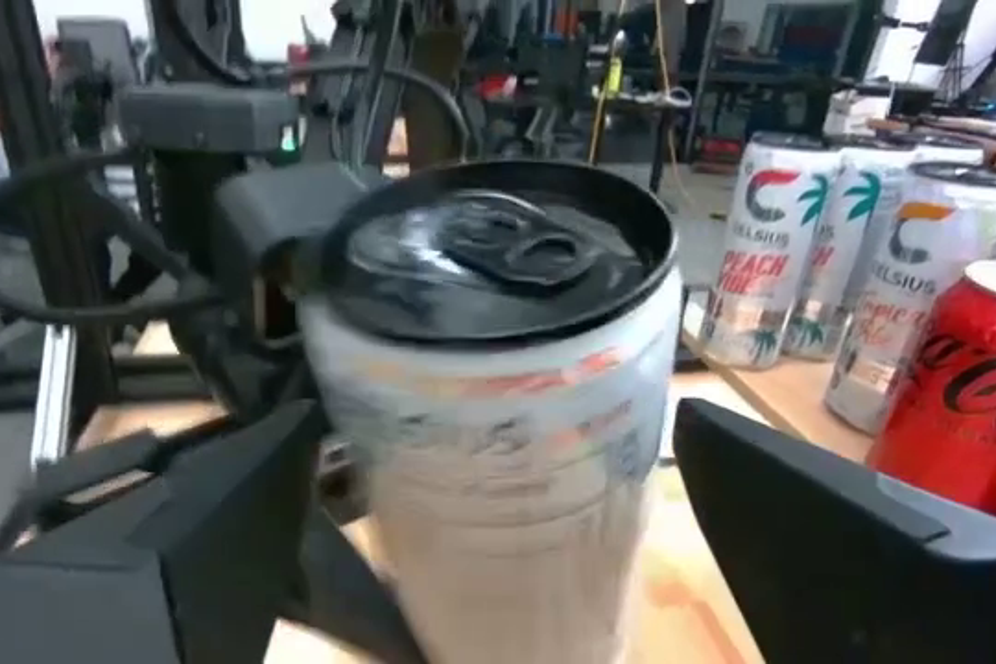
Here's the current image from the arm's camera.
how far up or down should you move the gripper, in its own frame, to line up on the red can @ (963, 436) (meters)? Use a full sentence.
The TCP, moving up or down in the gripper's frame to center on the red can @ (963, 436), needs to go 0.082 m down.
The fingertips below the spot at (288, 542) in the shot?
No.
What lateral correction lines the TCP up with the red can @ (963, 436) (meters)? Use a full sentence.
The TCP must translate sideways to align with the red can @ (963, 436), by 0.216 m right.
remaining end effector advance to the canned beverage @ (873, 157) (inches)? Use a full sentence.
In the pointing direction, the distance still to close between the jaws and the canned beverage @ (873, 157) is 11.8 in.
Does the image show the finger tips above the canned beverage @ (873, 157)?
No.
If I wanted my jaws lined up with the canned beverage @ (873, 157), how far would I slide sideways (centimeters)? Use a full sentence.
Relative to the jaws, the side-to-side position of the canned beverage @ (873, 157) is 25.7 cm right.
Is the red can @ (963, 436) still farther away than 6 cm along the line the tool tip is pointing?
Yes
